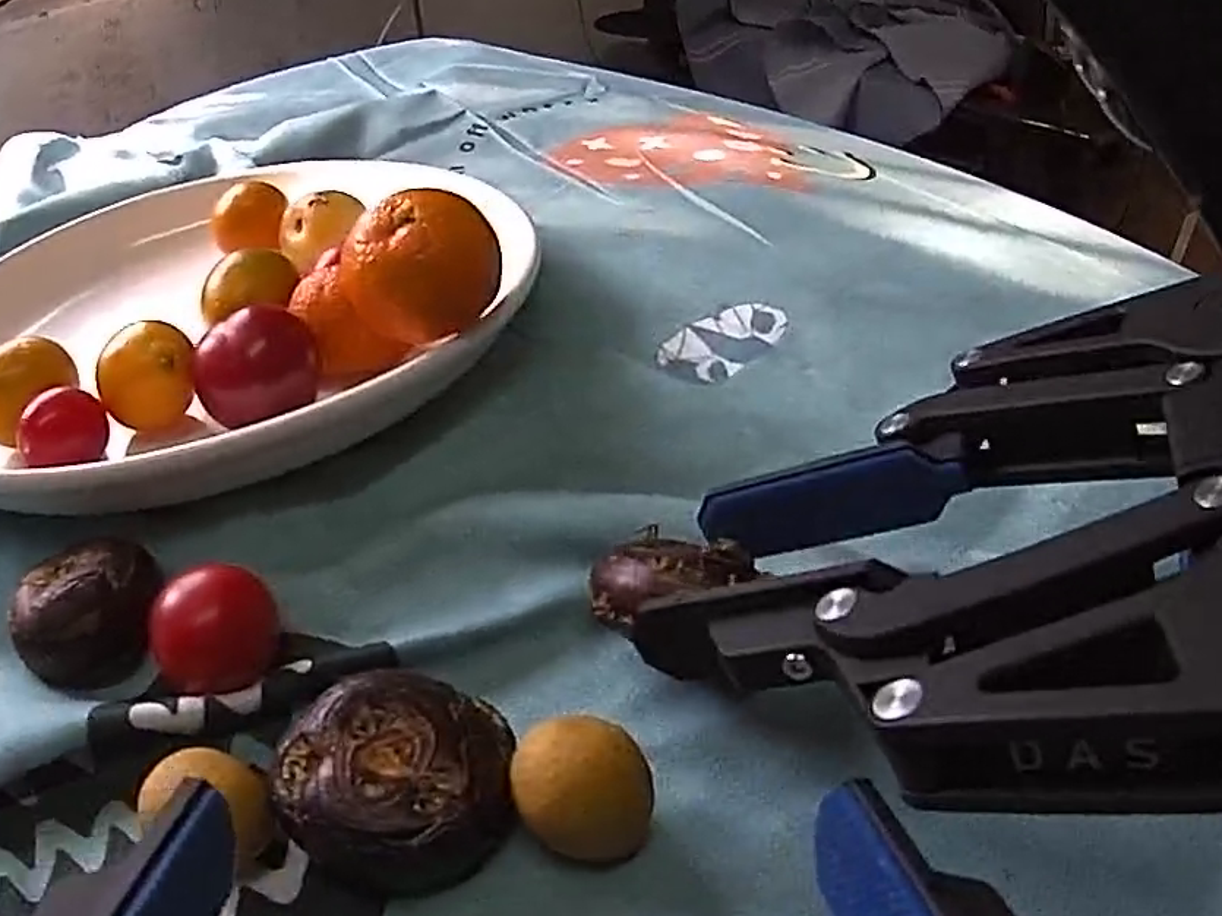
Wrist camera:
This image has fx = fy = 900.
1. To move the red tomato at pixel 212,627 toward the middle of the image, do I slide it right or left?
Right.
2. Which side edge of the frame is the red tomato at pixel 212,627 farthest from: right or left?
Right.
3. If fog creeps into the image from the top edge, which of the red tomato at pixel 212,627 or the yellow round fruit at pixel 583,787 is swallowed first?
The red tomato.
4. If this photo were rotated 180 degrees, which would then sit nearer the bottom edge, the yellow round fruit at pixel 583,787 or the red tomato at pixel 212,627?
The red tomato.
